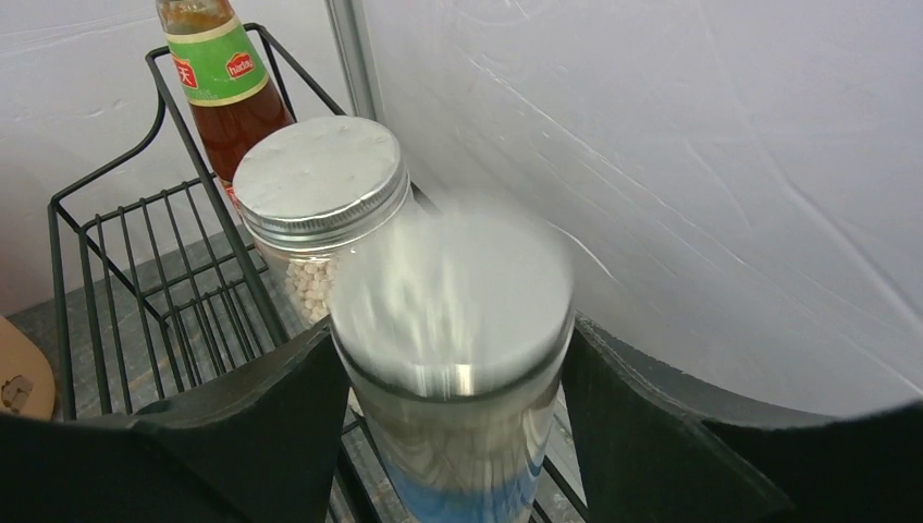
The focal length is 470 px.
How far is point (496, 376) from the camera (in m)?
0.105
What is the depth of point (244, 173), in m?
0.153
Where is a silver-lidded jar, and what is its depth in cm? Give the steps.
Pixel: (453, 313)
Edges: (344, 361), (561, 361)
Apparent span = 561 - 344 = 217 px
Physical span ≈ 5.2 cm
Distance = focal length × physical span / apparent span = 470 × 5.2 / 217 = 11.3 cm
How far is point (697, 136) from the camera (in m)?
0.187
